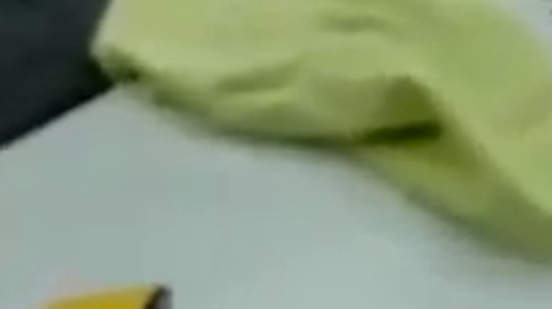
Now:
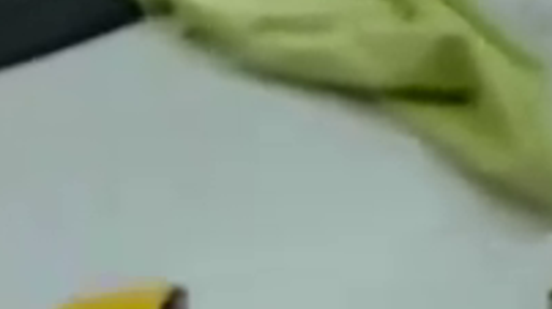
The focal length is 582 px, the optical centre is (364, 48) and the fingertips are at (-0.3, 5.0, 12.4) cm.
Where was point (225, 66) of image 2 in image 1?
[196, 130]
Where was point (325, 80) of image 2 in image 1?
[296, 134]
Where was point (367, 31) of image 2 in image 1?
[330, 79]
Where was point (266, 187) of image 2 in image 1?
[248, 249]
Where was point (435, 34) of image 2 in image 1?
[395, 74]
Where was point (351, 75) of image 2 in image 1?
[319, 126]
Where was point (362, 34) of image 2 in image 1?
[324, 83]
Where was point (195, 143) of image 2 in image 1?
[175, 212]
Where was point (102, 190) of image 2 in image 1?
[92, 267]
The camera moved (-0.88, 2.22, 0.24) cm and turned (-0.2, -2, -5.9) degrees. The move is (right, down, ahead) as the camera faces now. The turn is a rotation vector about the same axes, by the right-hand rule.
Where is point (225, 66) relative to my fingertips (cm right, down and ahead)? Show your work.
In image 1: (196, 130)
Lens distortion: small
Without the rotation = (196, 130) rotated by (0.2, 2, 5.9) degrees = (211, 111)
Disparity in y = 111 - 66 = 45 px
Pixels from centre = 111 - 48 = 63 px
Depth = (focal length * move down - pixels from centre * move ahead) / disparity = (582 * 2.22 - 63 * 0.24) / 45 = (1292.04 - 15.12) / 45 = 1276.92 / 45 = 28.4 cm
Right of the camera ≈ -6.9 cm
Down from the camera ≈ 0.9 cm
From the fingertips = (right, down, depth) - fingertips = (-6.9, 0.9, 28.4) - (-0.3, 5.0, 12.4) = (-6.6, -4.1, 16.0) cm
Between the fingers? no
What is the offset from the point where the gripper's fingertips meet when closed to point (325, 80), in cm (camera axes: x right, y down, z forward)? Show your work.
In image 1: (296, 134)
Lens distortion: small
Without the rotation = (296, 134) rotated by (0.2, 2, 5.9) degrees = (308, 125)
Disparity in y = 125 - 80 = 45 px
Pixels from centre = 125 - 48 = 77 px
Depth = (focal length * move down - pixels from centre * move ahead) / disparity = (582 * 2.22 - 77 * 0.24) / 45 = (1292.04 - 18.48) / 45 = 1273.56 / 45 = 28.3 cm
Right of the camera = (x - centre x) * depth / focal length = (325 - 364) * 28.3 / 582 = -1.9 cm
Down from the camera = (y - centre y) * depth / focal length = (80 - 48) * 28.3 / 582 = 1.6 cm
From the fingertips = (right, down, depth) - fingertips = (-1.9, 1.6, 28.3) - (-0.3, 5.0, 12.4) = (-1.6, -3.4, 15.9) cm
Between the fingers? no
